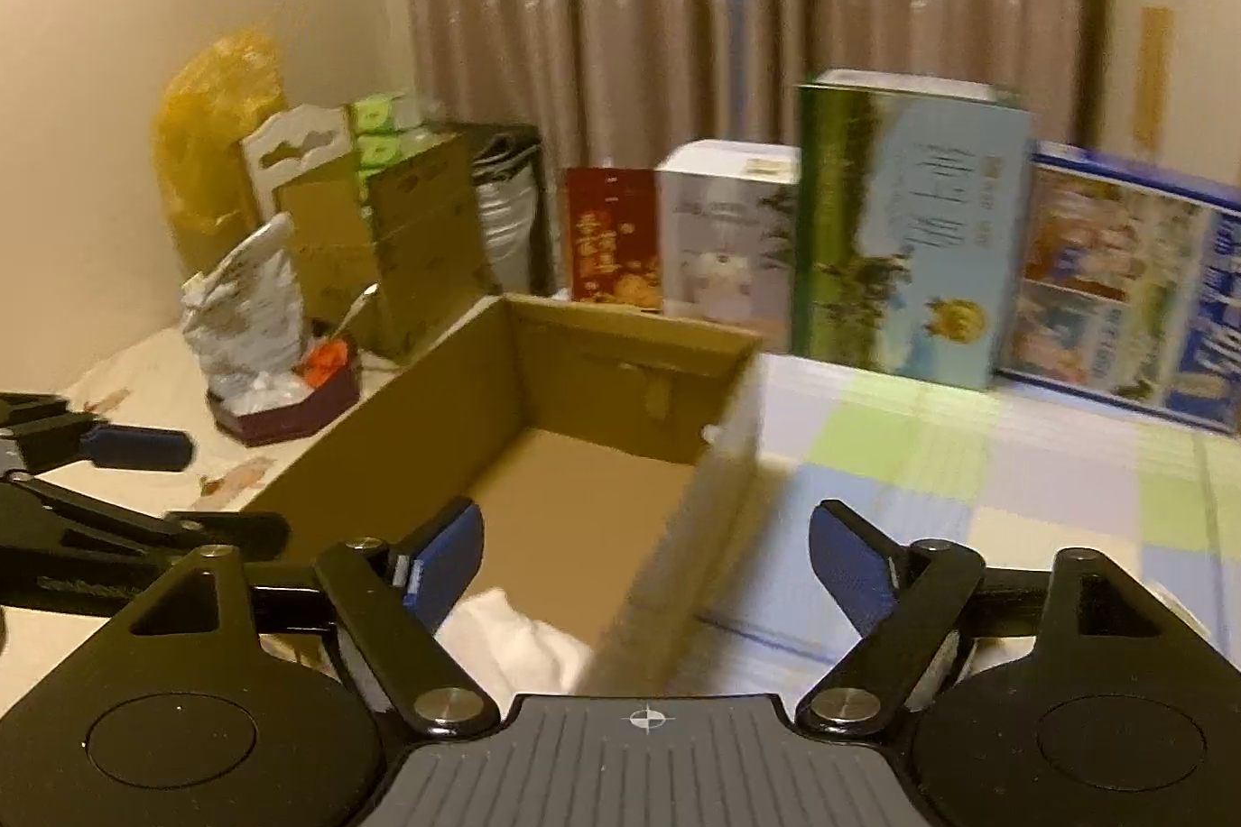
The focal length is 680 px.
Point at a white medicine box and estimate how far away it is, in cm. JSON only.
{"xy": [726, 195], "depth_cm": 61.3}
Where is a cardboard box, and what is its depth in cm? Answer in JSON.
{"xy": [600, 435], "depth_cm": 55.1}
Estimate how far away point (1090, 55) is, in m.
1.087
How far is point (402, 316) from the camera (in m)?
1.287
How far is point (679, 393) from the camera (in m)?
0.499
